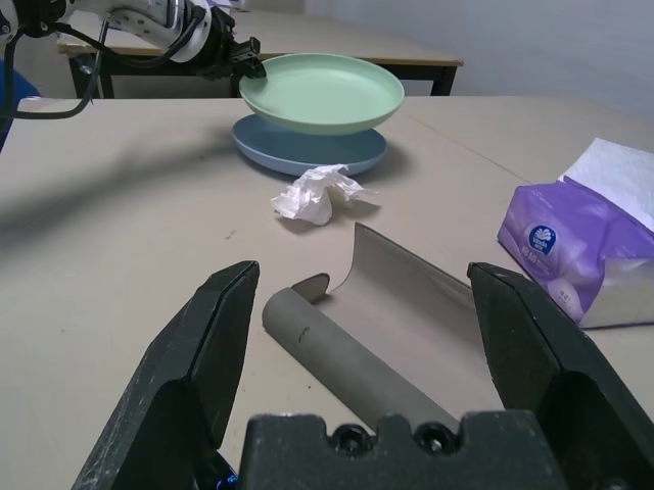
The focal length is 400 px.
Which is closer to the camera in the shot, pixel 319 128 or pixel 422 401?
pixel 422 401

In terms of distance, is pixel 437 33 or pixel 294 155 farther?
pixel 437 33

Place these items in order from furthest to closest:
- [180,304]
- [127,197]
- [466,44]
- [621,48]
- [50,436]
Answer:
[466,44] → [621,48] → [127,197] → [180,304] → [50,436]

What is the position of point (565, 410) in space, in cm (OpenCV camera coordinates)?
(4.7, 3.3, 7.7)

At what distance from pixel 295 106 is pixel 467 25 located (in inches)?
51.03

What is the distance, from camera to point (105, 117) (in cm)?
52.2

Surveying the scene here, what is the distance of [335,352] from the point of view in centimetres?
22.0

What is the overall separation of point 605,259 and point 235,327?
276mm

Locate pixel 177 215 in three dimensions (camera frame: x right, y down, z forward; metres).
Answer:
(-0.126, -0.022, 0.351)

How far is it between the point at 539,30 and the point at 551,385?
4.966 ft

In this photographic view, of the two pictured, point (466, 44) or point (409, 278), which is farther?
point (466, 44)

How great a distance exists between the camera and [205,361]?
3.23 inches

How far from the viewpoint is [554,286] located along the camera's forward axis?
31.2cm

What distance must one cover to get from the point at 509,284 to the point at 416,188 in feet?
1.239

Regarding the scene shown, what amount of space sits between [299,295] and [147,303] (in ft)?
0.325

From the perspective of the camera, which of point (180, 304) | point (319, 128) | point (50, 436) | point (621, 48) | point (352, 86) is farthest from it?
point (621, 48)

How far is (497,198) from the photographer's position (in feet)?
1.541

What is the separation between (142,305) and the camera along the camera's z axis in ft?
0.843

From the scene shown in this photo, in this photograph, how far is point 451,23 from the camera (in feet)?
5.050

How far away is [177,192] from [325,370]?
9.60 inches

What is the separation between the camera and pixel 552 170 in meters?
0.572

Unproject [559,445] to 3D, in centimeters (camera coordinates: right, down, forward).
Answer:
(4.6, 4.0, 7.8)

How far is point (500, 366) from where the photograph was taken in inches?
3.96
